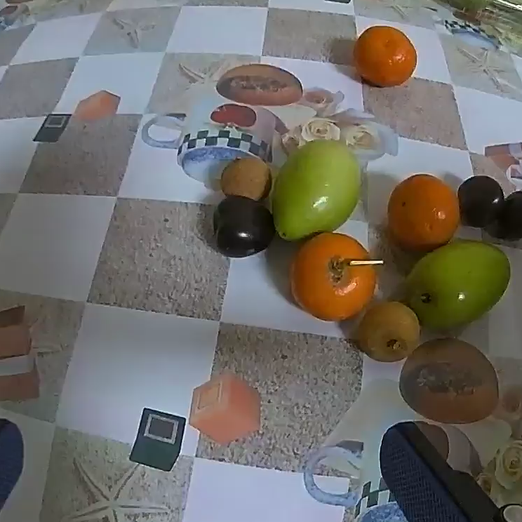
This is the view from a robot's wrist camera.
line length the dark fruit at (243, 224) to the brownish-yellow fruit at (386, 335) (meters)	0.079
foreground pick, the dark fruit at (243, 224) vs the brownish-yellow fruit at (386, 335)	brownish-yellow fruit
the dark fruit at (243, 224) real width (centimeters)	2.7
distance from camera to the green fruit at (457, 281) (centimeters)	15.6
